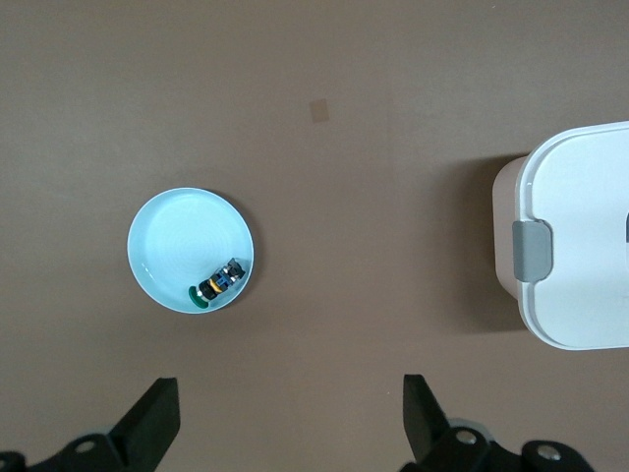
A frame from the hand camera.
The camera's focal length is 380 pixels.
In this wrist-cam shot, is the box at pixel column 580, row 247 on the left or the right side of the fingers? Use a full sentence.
Aligning the TCP with the box at pixel column 580, row 247 requires a shift to the right.
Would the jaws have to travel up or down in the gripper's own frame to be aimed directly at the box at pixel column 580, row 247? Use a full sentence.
In the gripper frame, the vertical direction toward the box at pixel column 580, row 247 is up.
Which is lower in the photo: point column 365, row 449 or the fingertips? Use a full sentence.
Point column 365, row 449 is lower in the photo.
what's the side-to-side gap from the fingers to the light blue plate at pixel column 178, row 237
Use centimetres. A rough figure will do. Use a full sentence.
Lining my fingers up with the light blue plate at pixel column 178, row 237 takes a sideways move of 20 cm left.
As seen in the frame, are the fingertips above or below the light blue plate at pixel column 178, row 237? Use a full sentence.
In the frame, the fingertips are below the light blue plate at pixel column 178, row 237.
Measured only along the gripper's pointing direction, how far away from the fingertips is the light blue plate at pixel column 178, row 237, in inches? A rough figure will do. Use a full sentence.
The approach-axis offset between the TCP and the light blue plate at pixel column 178, row 237 is 16 in.
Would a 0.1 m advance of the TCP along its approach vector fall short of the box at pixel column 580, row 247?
Yes.
